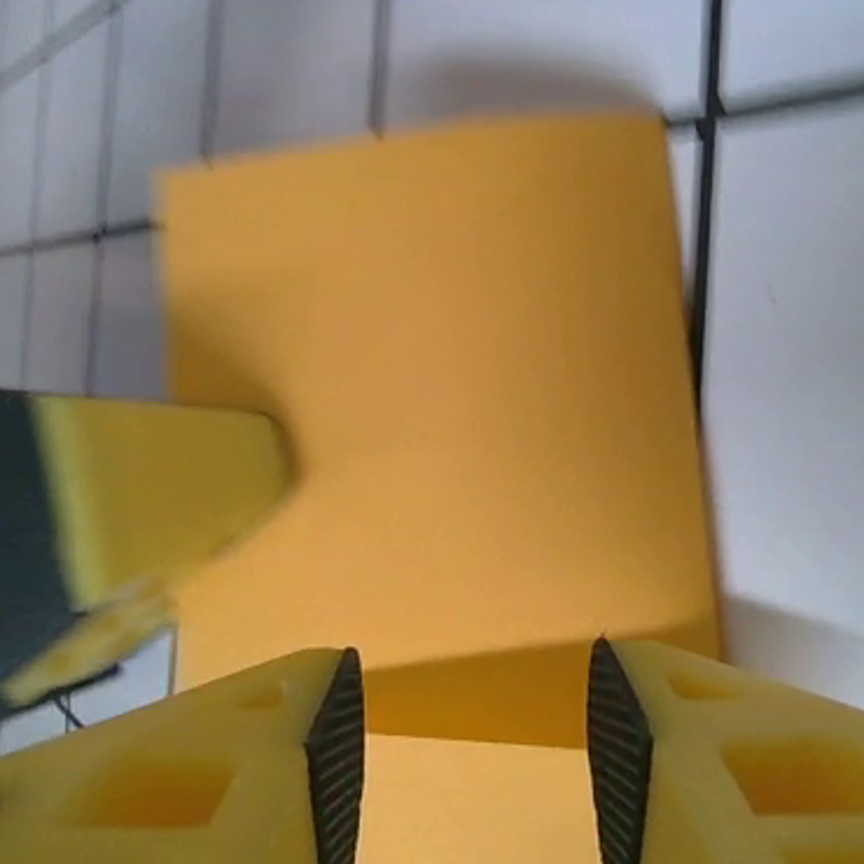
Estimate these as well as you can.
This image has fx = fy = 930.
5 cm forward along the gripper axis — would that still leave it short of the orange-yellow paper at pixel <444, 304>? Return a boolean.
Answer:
true
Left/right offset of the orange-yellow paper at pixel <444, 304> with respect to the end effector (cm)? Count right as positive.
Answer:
-0.4
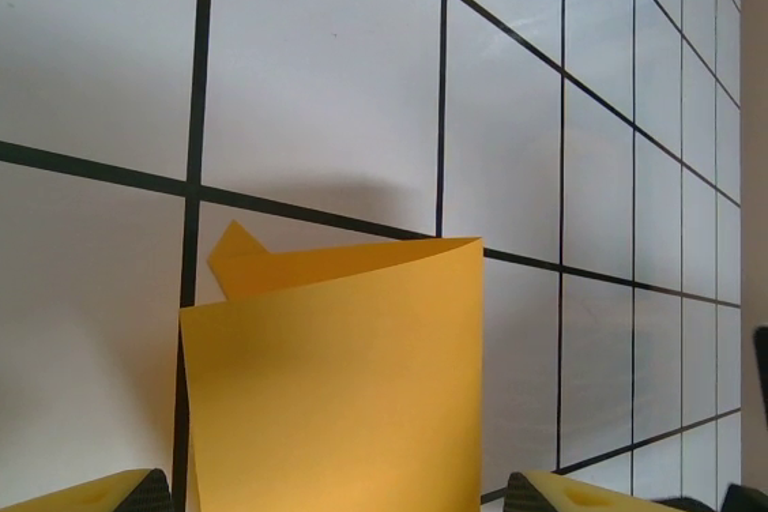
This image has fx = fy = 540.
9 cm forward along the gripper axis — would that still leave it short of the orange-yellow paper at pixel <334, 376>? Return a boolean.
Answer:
false
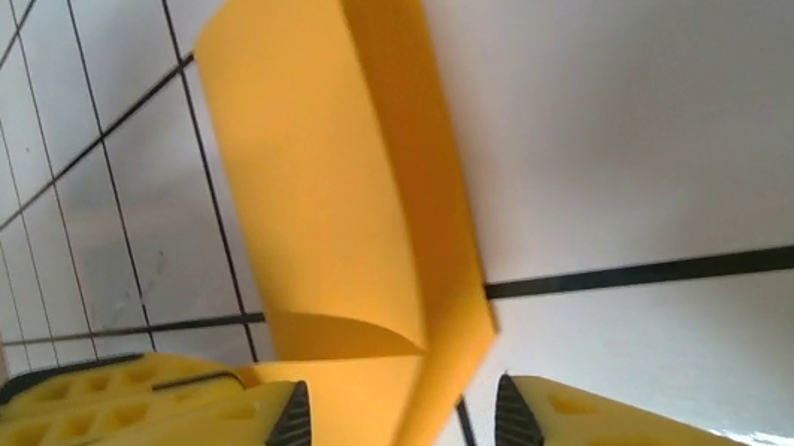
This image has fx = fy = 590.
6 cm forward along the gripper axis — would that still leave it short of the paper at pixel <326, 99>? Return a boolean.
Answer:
true
